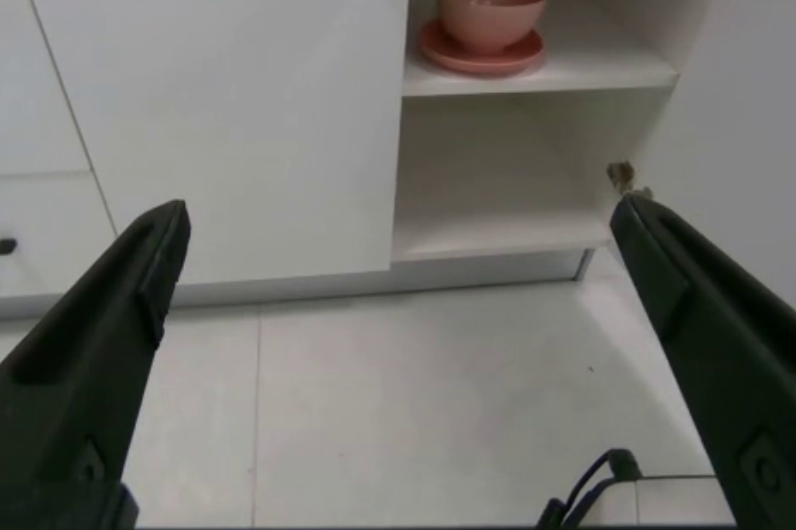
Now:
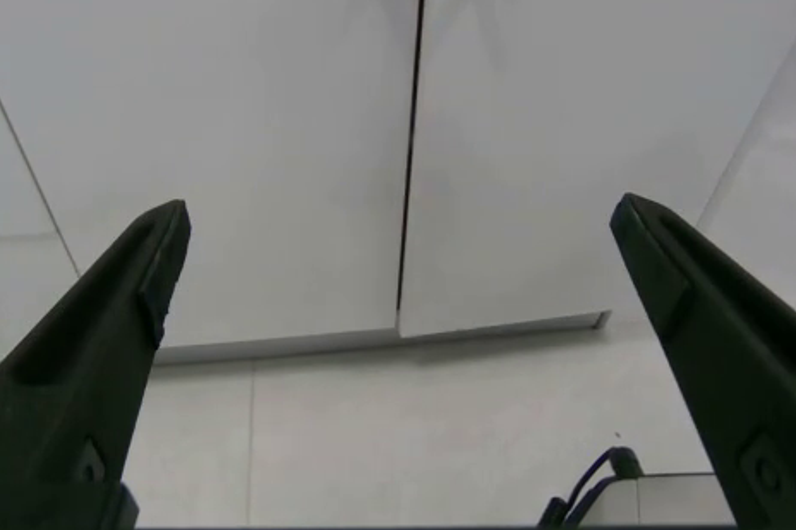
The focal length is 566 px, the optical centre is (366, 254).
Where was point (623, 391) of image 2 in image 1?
[598, 335]
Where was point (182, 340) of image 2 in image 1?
[195, 279]
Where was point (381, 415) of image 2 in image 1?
[376, 352]
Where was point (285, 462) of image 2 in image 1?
[289, 389]
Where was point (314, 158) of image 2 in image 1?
[318, 105]
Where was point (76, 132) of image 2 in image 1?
[112, 77]
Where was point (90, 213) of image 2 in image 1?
[120, 152]
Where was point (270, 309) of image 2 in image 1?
[277, 249]
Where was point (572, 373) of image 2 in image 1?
[551, 318]
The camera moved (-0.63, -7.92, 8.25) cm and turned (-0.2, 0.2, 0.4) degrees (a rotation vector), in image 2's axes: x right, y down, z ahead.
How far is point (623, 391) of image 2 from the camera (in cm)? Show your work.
Match in image 1: (598, 335)
Lens distortion: small
Corrected for the turn = (598, 335) rotated by (0.2, -0.2, -0.4) degrees = (596, 331)
Disparity in y = 331 - 391 = -60 px
Pixels from centre = 331 - 254 = 77 px
Depth = (focal length × move down - pixels from centre × move ahead) / disparity = (566 × (-7.92) - 77 × 8.25) / (-60) = (-4482.72 - 635.25) / (-60) = -5117.97 / (-60) = 85.3 cm
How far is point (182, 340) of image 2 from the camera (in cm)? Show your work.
Match in image 1: (195, 279)
Lens distortion: small
Corrected for the turn = (195, 279) rotated by (0.2, -0.2, -0.4) degrees = (193, 278)
Disparity in y = 278 - 340 = -62 px
Pixels from centre = 278 - 254 = 24 px
Depth = (focal length × move down - pixels from centre × move ahead) / disparity = (566 × (-7.92) - 24 × 8.25) / (-62) = (-4482.72 - 198) / (-62) = -4680.72 / (-62) = 75.5 cm
